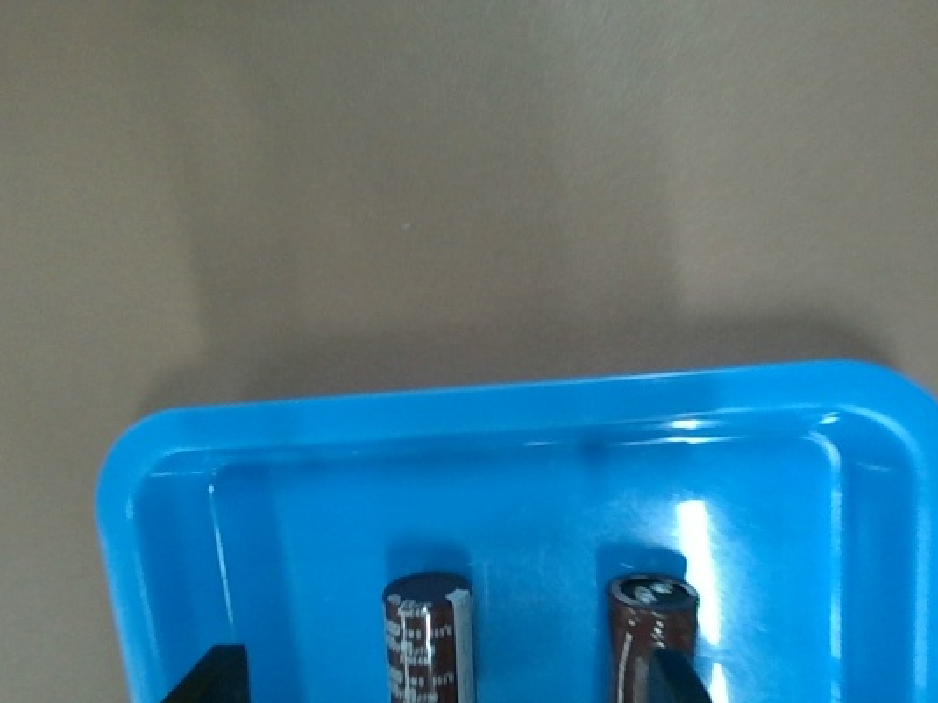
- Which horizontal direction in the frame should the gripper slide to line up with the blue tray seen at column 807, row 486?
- Right.
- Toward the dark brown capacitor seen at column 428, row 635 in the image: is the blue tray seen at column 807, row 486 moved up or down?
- Down.
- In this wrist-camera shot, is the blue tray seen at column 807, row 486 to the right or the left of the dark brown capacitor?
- Right.
